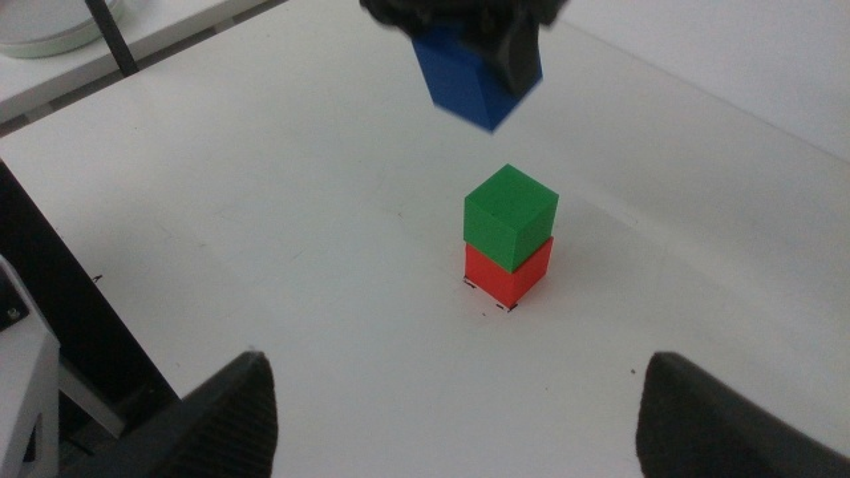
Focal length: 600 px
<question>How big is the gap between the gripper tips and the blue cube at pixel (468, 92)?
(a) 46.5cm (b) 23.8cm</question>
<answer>(b) 23.8cm</answer>
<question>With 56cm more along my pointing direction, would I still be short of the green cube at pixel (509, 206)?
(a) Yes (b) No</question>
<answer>(b) No</answer>
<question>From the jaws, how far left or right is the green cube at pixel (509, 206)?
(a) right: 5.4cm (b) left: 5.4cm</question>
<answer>(a) right: 5.4cm</answer>
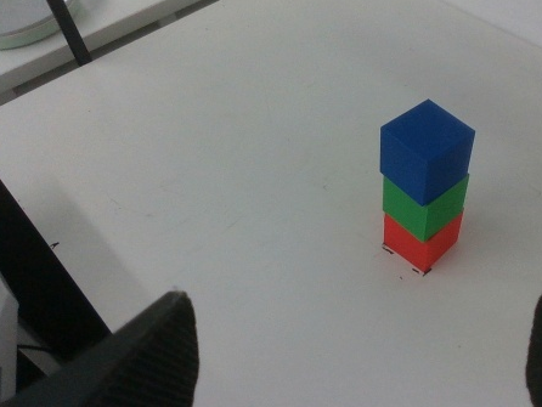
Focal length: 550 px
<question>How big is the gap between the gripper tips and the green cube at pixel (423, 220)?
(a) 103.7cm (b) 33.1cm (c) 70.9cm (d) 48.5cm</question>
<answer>(b) 33.1cm</answer>
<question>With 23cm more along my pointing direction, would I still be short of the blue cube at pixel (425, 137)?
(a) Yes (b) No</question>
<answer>(a) Yes</answer>
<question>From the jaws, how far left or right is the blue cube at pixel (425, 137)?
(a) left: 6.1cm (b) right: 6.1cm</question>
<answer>(b) right: 6.1cm</answer>
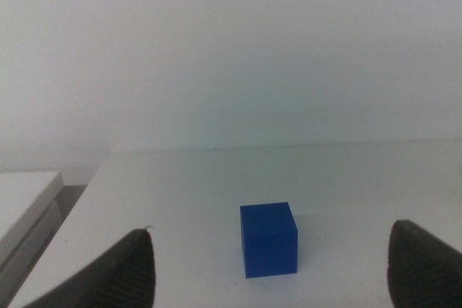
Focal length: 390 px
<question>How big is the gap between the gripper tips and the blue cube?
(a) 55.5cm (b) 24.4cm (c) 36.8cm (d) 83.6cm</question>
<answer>(b) 24.4cm</answer>
